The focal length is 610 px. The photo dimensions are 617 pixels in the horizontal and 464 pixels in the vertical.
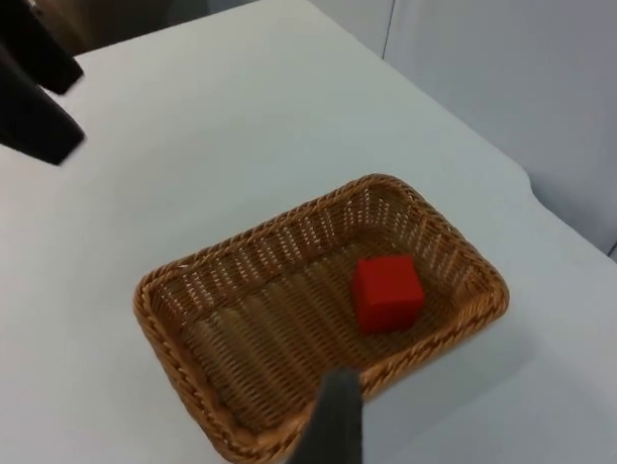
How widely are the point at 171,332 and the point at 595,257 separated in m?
0.467

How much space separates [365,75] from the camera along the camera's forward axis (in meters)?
0.883

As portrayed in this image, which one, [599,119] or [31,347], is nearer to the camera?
[31,347]

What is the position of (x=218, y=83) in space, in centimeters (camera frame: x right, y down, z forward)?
(-12.1, -20.0, 83.7)

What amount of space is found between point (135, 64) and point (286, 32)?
0.232 m

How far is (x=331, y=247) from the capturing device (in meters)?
0.643

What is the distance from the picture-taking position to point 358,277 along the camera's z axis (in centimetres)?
56.1

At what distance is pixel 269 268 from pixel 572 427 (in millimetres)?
310

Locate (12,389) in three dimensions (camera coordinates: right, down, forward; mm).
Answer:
(-250, 133, 522)

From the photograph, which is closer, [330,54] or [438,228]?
[438,228]

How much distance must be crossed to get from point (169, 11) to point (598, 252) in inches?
44.85

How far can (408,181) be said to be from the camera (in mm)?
744

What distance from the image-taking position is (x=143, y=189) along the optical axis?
691 mm

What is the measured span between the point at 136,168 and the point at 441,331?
395 millimetres

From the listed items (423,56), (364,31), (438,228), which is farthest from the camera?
(364,31)

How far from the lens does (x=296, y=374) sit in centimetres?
54.4

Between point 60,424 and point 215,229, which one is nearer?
point 60,424

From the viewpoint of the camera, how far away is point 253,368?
54.4 centimetres

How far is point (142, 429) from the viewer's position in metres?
0.509

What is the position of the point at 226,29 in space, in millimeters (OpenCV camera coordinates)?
(-121, -300, 926)

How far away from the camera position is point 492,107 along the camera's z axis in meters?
0.776

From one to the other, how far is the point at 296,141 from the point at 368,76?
0.600 feet

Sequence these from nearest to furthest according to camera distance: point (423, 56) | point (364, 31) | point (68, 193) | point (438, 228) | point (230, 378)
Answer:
point (230, 378) < point (438, 228) < point (68, 193) < point (423, 56) < point (364, 31)
